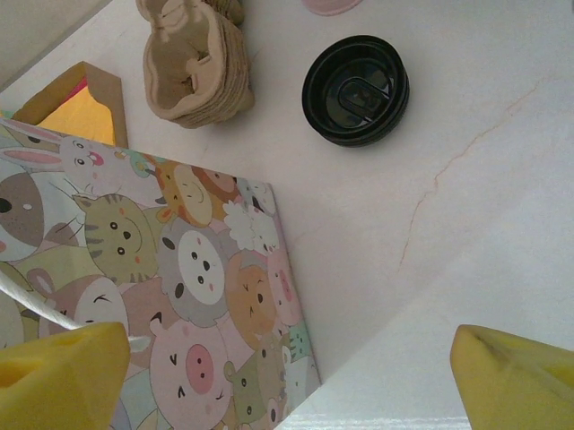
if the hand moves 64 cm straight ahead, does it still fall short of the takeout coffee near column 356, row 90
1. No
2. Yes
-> 1.
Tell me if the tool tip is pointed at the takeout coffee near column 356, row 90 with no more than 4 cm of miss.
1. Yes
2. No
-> 2.
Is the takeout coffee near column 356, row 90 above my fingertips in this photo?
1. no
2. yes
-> 2.
